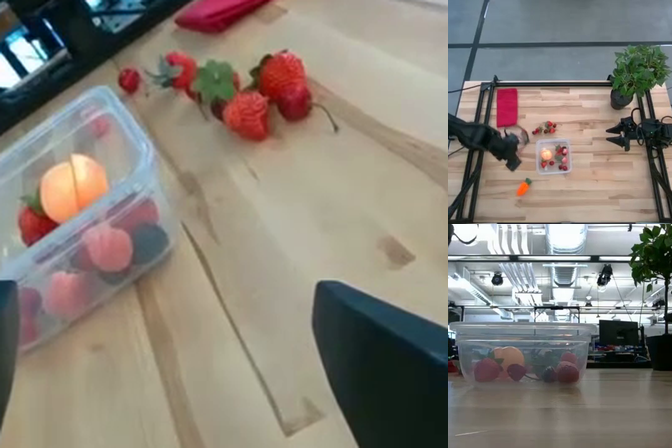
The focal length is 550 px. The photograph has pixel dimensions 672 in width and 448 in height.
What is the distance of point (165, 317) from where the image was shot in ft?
0.99

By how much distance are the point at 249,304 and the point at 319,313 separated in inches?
6.78

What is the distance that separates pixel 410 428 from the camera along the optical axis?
3.34 inches

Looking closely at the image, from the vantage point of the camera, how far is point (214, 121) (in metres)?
0.43

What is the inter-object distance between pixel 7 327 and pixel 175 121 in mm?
389

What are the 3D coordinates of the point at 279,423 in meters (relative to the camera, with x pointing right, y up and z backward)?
(0.022, -0.081, -0.231)

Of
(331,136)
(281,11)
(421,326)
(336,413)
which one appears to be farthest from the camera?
(281,11)

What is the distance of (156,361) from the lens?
0.925 ft

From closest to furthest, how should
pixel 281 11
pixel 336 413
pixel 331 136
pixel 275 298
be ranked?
pixel 336 413, pixel 275 298, pixel 331 136, pixel 281 11

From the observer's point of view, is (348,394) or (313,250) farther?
(313,250)

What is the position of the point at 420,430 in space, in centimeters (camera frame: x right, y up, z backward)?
(2.7, -2.9, -8.3)

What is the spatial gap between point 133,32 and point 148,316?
473 millimetres

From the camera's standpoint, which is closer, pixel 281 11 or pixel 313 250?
pixel 313 250

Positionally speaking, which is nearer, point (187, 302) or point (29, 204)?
point (187, 302)

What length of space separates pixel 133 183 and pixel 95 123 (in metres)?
0.15

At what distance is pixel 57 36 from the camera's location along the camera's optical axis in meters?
0.65

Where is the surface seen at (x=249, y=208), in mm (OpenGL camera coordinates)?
(14, 9, -336)

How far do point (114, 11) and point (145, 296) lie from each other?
1.603ft

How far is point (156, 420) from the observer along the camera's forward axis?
0.26 metres

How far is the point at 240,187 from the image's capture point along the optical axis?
1.165ft

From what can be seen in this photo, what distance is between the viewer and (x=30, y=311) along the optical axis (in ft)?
1.01

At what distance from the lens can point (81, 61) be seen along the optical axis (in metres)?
0.67

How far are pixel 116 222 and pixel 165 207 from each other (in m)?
0.03
